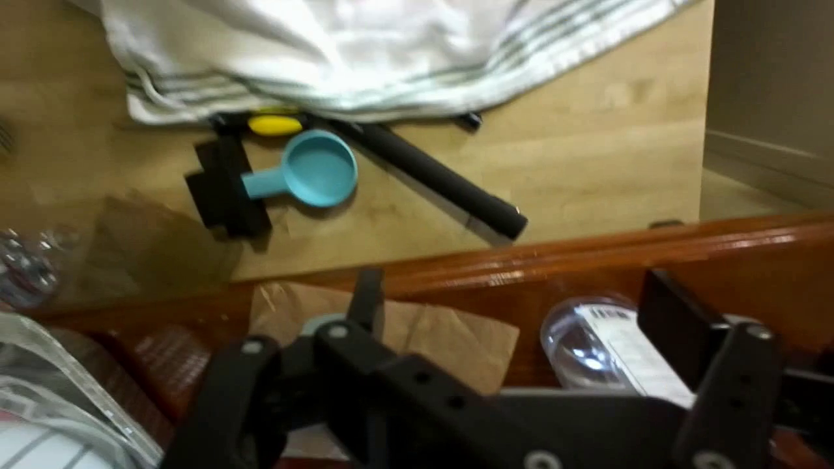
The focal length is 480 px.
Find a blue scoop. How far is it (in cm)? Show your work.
Position in the image: (314, 174)
Endpoints: (296, 198), (305, 131)
Size in pixels = √((305 − 296)² + (198 − 131)²) = 68 px
True size ≈ 6.6 cm
Distance = focal length × true size ÷ size in pixels = 480 × 6.6 ÷ 68 = 46.6 cm
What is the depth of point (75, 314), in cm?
39.0
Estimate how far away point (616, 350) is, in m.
0.346
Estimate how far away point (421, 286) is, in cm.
37.7
